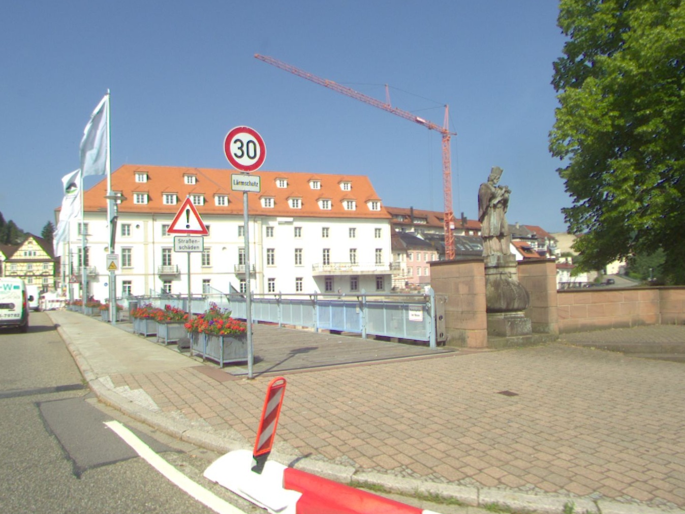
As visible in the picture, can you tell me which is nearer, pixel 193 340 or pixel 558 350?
pixel 193 340

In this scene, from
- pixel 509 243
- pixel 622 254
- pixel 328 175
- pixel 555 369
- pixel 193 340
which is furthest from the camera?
pixel 328 175

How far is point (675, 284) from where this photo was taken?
44.4 ft

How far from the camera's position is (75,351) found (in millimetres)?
9942

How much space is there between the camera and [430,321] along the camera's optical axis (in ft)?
31.7

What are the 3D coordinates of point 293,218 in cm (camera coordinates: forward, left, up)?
(6402, 628, 477)

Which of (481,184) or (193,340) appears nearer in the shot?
(193,340)

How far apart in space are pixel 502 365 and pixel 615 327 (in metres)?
6.21

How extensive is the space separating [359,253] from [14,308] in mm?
52920

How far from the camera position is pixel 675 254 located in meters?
14.3

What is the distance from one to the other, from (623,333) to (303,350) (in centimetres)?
746

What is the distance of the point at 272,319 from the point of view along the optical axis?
51.8 ft

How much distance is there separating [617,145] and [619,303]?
607cm

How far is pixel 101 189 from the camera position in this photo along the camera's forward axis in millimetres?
57998

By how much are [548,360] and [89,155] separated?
1707 cm

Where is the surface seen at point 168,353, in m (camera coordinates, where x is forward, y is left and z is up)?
(9.29, 3.33, -1.77)

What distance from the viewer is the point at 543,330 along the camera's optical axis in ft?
34.4

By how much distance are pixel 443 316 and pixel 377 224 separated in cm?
5888

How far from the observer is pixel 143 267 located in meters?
56.4

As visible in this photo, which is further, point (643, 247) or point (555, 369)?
point (643, 247)

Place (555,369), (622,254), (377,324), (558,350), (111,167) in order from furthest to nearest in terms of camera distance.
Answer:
(111,167) → (622,254) → (377,324) → (558,350) → (555,369)

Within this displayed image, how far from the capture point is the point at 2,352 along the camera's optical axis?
10.6 m

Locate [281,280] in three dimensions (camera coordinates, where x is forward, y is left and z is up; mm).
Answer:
(62808, 7771, -2835)
